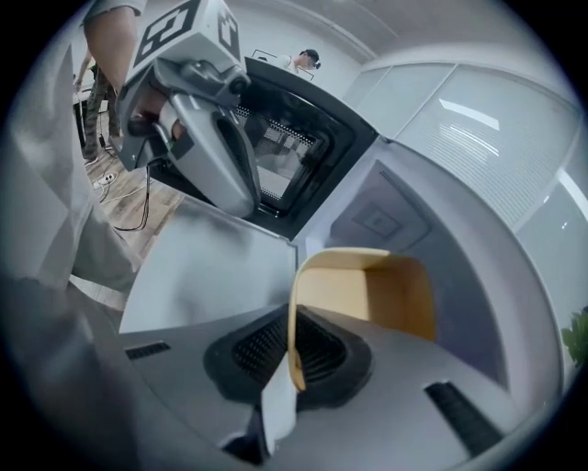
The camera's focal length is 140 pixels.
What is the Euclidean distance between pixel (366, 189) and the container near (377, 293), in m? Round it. around 0.14 m
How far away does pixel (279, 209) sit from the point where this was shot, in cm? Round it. around 25 cm
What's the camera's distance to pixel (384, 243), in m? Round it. around 0.32 m
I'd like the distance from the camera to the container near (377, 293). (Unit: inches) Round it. around 6 in
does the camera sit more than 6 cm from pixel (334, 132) yes
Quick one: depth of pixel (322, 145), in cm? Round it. around 16 cm
